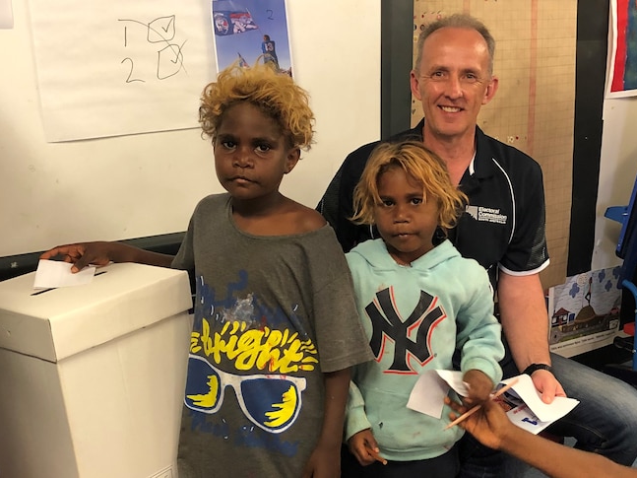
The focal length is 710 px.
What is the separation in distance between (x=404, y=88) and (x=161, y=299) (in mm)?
1011

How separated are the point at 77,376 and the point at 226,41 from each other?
33.8 inches

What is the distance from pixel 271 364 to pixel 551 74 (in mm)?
1537

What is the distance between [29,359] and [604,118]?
2083 millimetres

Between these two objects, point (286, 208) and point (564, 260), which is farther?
point (564, 260)

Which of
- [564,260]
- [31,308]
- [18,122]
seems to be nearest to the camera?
[31,308]

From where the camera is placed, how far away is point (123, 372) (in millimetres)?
1193

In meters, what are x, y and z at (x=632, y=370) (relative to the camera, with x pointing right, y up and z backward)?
(1.10, -0.46, -2.44)

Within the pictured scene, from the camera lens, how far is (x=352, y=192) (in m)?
1.58

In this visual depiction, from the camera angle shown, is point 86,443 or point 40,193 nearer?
point 86,443

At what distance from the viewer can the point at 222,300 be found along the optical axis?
1.24 meters

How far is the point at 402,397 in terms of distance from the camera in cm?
127

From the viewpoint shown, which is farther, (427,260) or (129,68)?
(129,68)

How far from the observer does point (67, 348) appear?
108cm

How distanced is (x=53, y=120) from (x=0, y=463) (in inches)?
26.1

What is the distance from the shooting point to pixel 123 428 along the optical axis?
120cm

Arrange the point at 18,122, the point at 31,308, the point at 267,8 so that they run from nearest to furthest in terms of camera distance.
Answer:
the point at 31,308 → the point at 18,122 → the point at 267,8

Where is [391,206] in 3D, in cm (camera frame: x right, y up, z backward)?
(13, 6, -128)

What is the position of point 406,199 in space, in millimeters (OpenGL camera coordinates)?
(157, 71, -1261)

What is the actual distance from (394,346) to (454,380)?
0.15 m

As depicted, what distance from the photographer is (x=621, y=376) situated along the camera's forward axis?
2503mm

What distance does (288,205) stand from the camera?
127 cm

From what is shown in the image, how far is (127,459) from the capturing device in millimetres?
1215
